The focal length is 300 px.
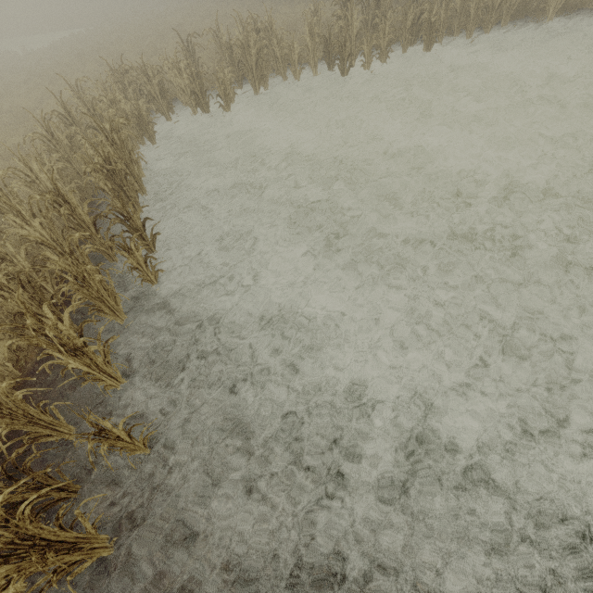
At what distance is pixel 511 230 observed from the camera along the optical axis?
17.4ft

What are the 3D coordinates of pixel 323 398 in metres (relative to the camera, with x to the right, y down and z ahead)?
(0.36, 1.36, 3.93)

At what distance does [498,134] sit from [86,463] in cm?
1039

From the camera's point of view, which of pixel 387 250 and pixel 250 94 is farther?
pixel 250 94

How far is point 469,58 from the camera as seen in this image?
385 inches

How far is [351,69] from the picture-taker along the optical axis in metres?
10.9

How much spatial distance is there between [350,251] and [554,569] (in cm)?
459

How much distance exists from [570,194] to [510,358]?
406 centimetres

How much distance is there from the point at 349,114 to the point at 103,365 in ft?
30.5

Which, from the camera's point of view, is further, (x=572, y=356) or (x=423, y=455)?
(x=572, y=356)

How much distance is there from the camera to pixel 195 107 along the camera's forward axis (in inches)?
403

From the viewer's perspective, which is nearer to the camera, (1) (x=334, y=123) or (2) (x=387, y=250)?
(2) (x=387, y=250)

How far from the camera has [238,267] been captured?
5.71m

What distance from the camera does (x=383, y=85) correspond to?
982 cm

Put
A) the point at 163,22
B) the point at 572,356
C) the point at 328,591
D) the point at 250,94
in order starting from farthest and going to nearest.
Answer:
1. the point at 163,22
2. the point at 250,94
3. the point at 572,356
4. the point at 328,591

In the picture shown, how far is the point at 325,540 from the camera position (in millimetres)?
3043

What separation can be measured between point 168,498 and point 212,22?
2391 centimetres

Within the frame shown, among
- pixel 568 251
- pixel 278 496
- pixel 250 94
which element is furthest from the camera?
pixel 250 94

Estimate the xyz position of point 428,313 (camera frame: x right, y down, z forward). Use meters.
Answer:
(2.01, 0.26, 4.51)

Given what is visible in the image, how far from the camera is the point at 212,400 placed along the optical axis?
13.6ft

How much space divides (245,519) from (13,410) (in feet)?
9.51

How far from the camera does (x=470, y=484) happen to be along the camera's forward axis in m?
3.16

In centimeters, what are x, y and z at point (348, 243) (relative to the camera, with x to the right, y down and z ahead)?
(101, -103, 571)
